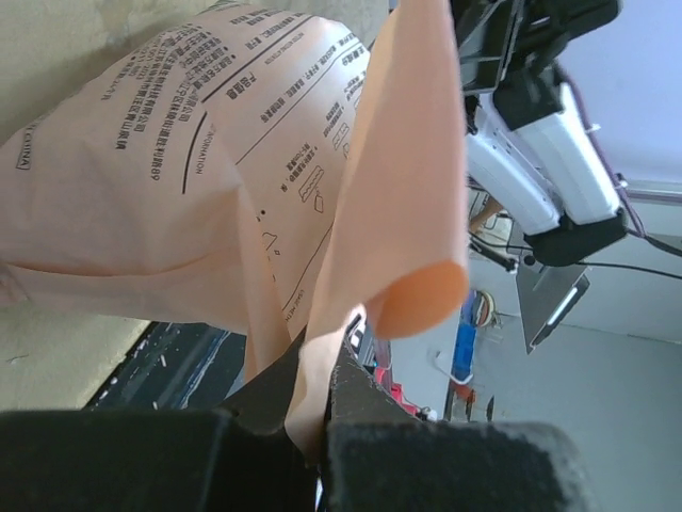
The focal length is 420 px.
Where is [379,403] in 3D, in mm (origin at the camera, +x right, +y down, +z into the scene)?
(6, 27, 77)

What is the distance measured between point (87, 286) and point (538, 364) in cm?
323.7

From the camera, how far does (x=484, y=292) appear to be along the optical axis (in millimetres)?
3104

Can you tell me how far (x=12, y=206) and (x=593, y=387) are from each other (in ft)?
10.893

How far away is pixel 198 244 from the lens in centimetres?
14.7

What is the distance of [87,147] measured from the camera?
0.447 ft

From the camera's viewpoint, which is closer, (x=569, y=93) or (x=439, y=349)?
(x=569, y=93)

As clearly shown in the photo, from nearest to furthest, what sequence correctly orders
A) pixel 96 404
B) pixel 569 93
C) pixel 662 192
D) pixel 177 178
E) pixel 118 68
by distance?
pixel 177 178 < pixel 118 68 < pixel 96 404 < pixel 569 93 < pixel 662 192

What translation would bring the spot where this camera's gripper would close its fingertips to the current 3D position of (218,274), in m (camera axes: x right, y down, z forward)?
(-0.039, -0.019, 0.005)

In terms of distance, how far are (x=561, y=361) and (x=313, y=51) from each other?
326.0 centimetres

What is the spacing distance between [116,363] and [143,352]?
0.017m

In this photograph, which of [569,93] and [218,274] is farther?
[569,93]

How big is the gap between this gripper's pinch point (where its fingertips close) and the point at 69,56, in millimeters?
165

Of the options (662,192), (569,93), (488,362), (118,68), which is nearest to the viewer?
(118,68)

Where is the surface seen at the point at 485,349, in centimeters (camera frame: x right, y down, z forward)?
(101.3, 66.2, 305.5)

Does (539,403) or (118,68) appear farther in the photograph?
(539,403)

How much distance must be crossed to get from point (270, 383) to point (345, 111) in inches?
6.04

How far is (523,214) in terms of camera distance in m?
0.549

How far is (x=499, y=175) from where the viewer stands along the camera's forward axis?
509mm

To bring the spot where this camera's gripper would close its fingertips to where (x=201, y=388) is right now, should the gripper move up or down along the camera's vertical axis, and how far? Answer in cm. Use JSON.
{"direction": "down", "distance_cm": 7.1}

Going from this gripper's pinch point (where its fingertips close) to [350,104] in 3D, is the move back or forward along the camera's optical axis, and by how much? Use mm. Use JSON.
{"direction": "forward", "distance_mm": 60}

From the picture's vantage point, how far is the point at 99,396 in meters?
0.222

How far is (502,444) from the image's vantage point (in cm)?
3.2

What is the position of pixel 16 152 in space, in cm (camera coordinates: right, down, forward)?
(-11.6, -3.8, 14.4)

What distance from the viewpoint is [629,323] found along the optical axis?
304.6 centimetres

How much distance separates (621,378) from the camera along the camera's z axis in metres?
2.828
